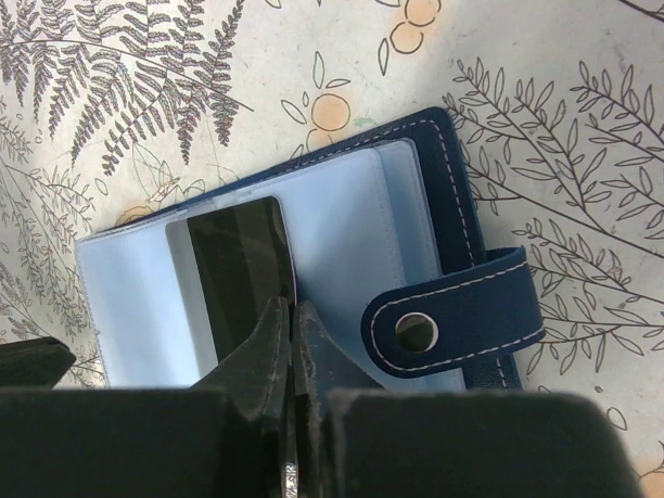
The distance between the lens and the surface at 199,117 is 16.2 centimetres.
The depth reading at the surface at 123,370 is 18.1 centimetres.
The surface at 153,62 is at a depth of 16.7 centimetres.
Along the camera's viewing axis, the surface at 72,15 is 18.1 centimetres out.
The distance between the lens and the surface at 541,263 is 12.3 centimetres.
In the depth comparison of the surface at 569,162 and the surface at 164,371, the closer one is the surface at 569,162.
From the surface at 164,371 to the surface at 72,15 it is 14.8 centimetres.
